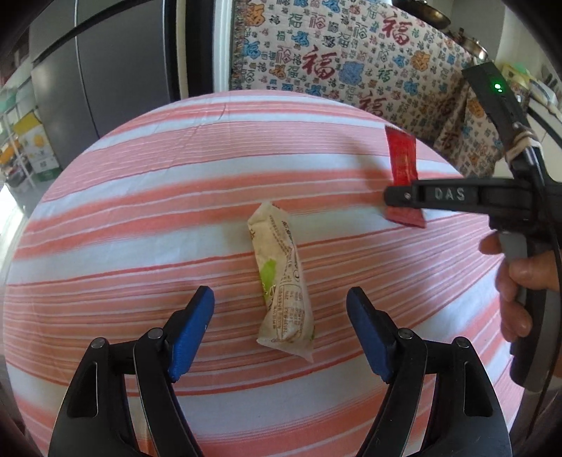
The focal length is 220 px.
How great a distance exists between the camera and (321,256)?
0.144 metres

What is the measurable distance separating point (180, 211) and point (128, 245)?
0.049 meters

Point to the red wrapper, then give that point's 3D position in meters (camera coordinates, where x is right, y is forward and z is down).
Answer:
(402, 165), at (0.122, 0.183, -0.066)

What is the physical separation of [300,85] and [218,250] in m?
0.767

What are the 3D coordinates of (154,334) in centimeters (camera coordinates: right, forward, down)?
(-5.0, 6.9, 4.1)

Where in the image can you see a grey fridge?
(98, 70)

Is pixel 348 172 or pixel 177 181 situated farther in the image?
pixel 348 172

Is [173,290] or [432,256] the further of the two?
[432,256]

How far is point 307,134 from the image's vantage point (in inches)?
9.76

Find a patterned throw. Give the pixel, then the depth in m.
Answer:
(334, 53), 0.543 m

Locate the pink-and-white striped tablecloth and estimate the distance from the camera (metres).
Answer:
(141, 218), 0.147 metres

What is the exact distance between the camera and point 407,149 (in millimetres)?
189

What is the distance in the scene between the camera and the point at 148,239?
13.7cm

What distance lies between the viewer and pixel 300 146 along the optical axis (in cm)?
22.8

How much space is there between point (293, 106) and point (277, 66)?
19.26 inches

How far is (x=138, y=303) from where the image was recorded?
10.9 centimetres

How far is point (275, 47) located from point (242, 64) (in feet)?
0.430

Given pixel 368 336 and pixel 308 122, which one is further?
pixel 308 122

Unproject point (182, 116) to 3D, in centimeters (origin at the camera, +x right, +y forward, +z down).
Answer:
(-13.4, 25.2, -16.2)

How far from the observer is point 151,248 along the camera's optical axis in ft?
0.437

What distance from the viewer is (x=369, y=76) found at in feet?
1.970
